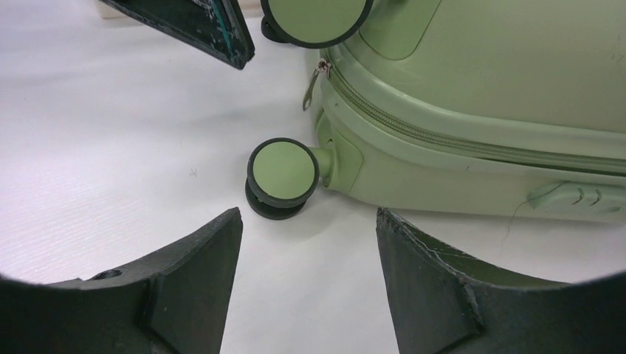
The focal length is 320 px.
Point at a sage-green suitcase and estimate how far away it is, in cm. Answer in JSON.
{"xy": [466, 95], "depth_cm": 17.5}
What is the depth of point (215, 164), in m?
0.292
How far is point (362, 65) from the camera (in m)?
0.188
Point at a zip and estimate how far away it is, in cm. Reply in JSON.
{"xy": [562, 161], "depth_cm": 21.2}
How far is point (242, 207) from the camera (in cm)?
27.0
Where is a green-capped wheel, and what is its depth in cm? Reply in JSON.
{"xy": [283, 167], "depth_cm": 23.8}
